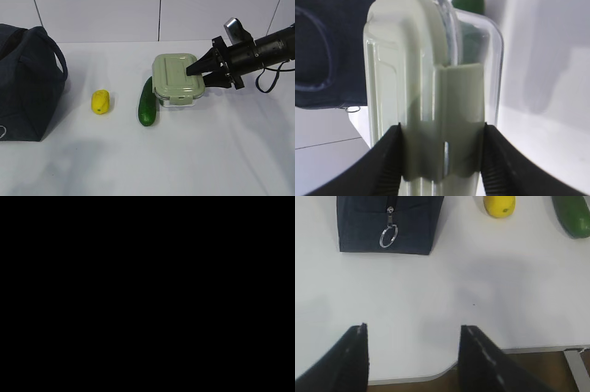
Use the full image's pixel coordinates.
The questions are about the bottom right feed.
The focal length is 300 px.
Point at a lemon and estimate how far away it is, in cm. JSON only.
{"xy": [499, 196], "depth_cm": 46.9}
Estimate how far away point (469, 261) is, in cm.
43.4
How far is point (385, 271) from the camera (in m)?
0.41
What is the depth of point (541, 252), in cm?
45.7
